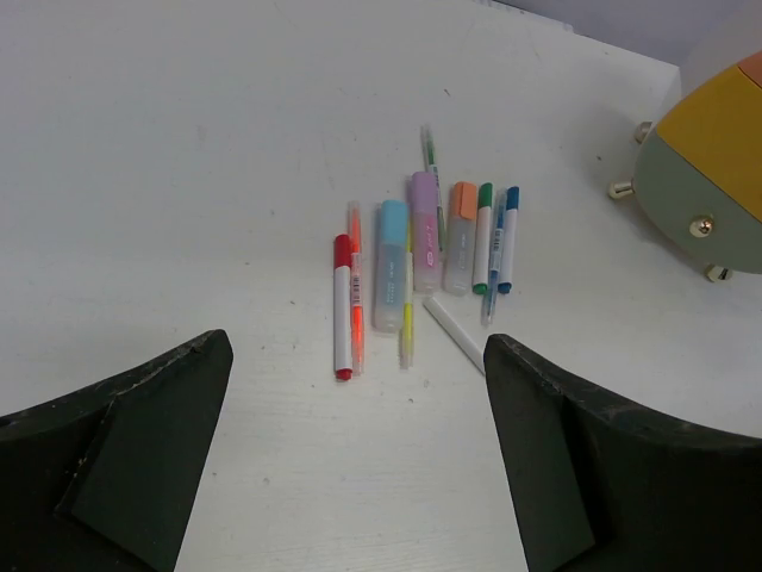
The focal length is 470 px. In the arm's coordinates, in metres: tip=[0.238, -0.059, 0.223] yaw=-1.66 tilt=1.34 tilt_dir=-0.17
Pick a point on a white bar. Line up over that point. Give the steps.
White bar: at (467, 344)
Going straight down, the gripper lands at: (264, 433)
Gap right in the picture ≈ 0.163 m
Gap up in the picture ≈ 0.082 m
Picture right, in the arm's axes = (cos(yaw), sin(yaw)) = (cos(-1.66), sin(-1.66)) = (-0.089, -0.996)
Picture up, in the arm's axes = (-sin(yaw), cos(yaw)) = (0.996, -0.089)
Move = gap right * picture right + gap up * picture up = 0.163 * (-0.089, -0.996) + 0.082 * (0.996, -0.089) = (0.067, -0.170) m
Target = tip + move = (0.238, -0.059) + (0.067, -0.170) = (0.305, -0.229) m
Distance to move = sqrt(0.067^2 + (-0.170)^2) = 0.183 m
Lined up before moving (within 0.02 m)? 0.183 >= 0.02, so no
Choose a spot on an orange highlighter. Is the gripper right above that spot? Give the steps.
Orange highlighter: at (355, 237)
Going straight down, the gripper lands at: (264, 433)
Gap right in the picture ≈ 0.058 m
Gap up in the picture ≈ 0.166 m
Picture right, in the arm's axes = (cos(yaw), sin(yaw)) = (cos(-1.66), sin(-1.66)) = (-0.089, -0.996)
Picture up, in the arm's axes = (-sin(yaw), cos(yaw)) = (0.996, -0.089)
Move = gap right * picture right + gap up * picture up = 0.058 * (-0.089, -0.996) + 0.166 * (0.996, -0.089) = (0.160, -0.073) m
Target = tip + move = (0.238, -0.059) + (0.160, -0.073) = (0.398, -0.132) m
Distance to move = sqrt(0.160^2 + (-0.073)^2) = 0.176 m
Lined up (within 0.02 m)? 0.176 >= 0.02, so no
